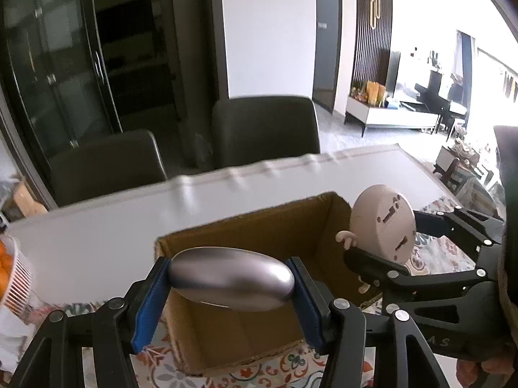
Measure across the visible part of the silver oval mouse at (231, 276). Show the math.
Actual size ≈ 2.7 cm
Endpoints: (225, 307), (237, 248)
Size in the image = √((237 - 225)² + (307 - 248)²) = 60 px
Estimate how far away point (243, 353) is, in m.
0.258
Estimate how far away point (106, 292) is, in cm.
33.8
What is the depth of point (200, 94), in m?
1.369
